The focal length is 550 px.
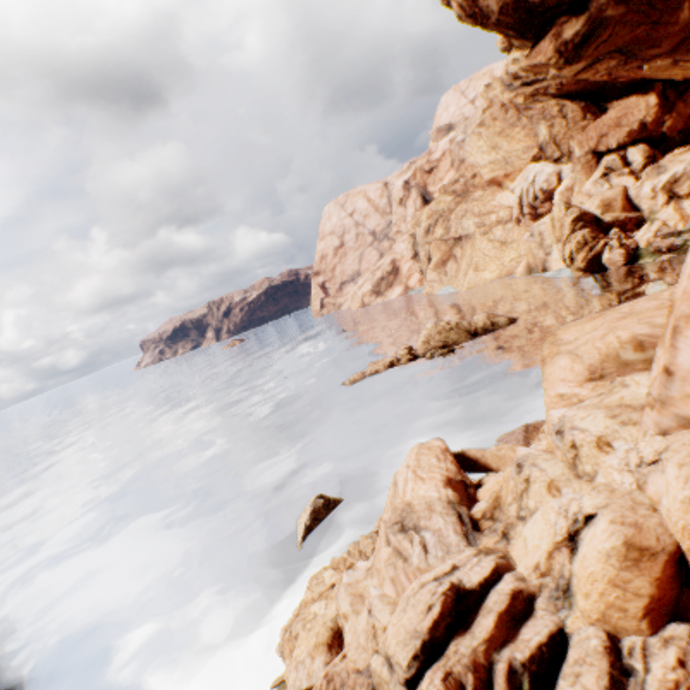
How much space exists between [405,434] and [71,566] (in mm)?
22356

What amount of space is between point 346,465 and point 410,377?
54.7ft

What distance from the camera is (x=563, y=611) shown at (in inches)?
382

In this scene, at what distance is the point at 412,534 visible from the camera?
505 inches

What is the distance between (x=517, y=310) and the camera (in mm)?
59188

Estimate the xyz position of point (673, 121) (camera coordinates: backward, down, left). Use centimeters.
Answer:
(-6780, -2470, -3610)

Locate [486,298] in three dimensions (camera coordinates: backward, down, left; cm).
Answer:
(-7365, -564, -1752)

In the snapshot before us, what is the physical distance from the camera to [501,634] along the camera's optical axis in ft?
31.3

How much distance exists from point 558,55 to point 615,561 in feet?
119

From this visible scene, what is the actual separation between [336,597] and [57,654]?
53.4 ft

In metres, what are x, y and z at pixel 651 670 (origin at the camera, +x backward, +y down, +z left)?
(-8.42, 4.78, -4.40)

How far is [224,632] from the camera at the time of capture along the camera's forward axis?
20.0 m

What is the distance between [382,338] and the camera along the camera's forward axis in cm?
7326

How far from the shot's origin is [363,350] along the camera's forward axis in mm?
69602

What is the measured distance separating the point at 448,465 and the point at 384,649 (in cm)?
502

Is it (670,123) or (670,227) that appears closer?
(670,227)

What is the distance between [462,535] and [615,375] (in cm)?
467

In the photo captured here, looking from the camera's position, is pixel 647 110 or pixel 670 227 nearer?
pixel 670 227

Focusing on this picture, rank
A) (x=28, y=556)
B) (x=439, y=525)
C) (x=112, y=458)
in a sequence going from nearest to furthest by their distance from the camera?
1. (x=439, y=525)
2. (x=28, y=556)
3. (x=112, y=458)

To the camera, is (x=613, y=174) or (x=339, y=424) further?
(x=613, y=174)

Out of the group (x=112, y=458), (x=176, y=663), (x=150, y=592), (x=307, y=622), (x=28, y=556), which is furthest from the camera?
(x=112, y=458)

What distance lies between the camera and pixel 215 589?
77.0ft

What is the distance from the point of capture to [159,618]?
22.6m
